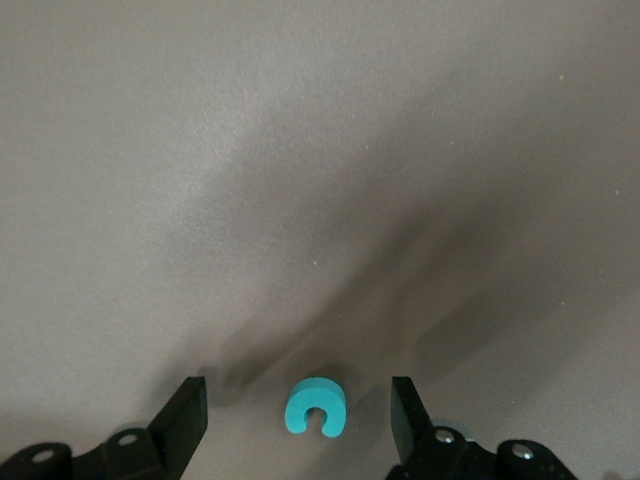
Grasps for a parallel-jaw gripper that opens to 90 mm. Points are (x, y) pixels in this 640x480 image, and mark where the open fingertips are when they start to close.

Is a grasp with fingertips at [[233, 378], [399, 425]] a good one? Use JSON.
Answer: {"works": true}

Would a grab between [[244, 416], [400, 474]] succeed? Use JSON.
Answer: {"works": false, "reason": "slips"}

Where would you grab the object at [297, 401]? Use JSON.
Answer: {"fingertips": [[259, 400], [371, 407]]}

